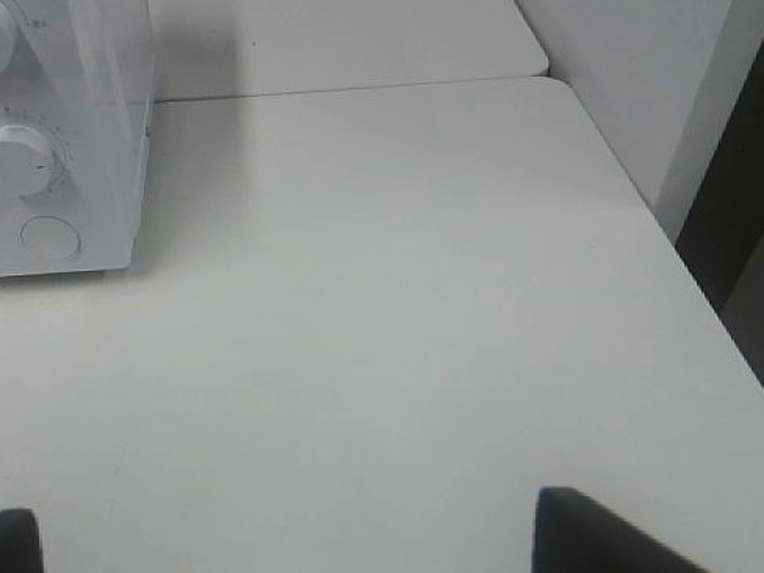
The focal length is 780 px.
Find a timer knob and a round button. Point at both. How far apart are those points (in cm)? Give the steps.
Timer knob: pixel (21, 160), depth ≈ 43.8 cm
Round button: pixel (49, 235), depth ≈ 49.6 cm
Gap across the image ≈ 3.3 cm
Depth gap = 49.6 − 43.8 = 5.8 cm
Distance = √(gap across the image² + depth gap²) = √(3.3² + 5.8²) = 6.7 cm
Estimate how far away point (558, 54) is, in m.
0.709
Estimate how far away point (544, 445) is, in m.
0.429
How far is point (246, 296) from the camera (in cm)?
52.1
